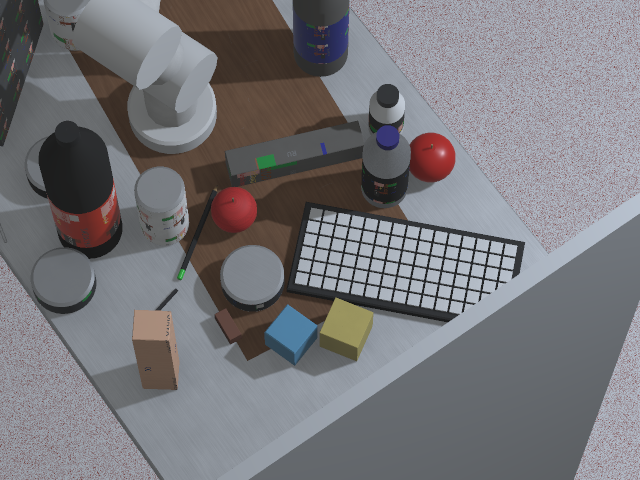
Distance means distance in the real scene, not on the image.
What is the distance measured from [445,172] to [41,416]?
1.155m

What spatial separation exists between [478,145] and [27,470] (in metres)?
0.996

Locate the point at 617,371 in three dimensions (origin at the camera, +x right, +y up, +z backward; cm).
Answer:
(51.7, -22.9, -400.6)

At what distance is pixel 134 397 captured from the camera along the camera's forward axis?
3.026 metres

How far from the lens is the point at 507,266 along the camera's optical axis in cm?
307.8

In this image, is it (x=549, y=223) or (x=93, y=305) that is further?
(x=549, y=223)

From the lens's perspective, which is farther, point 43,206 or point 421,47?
point 421,47

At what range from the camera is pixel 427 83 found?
421.6cm

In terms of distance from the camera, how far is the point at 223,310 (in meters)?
3.052

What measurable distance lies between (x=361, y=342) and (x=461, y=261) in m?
0.186

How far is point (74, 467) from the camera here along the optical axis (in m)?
3.940

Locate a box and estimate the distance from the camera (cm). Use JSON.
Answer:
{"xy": [156, 349], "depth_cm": 288.3}

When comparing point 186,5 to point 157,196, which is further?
point 186,5

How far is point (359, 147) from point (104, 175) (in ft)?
1.291

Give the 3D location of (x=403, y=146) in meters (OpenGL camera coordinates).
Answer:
(0.109, 0.122, -3.016)

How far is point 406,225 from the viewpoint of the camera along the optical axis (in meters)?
3.103

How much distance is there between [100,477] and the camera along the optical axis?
393.3cm

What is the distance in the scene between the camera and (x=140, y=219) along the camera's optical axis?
306.0 centimetres
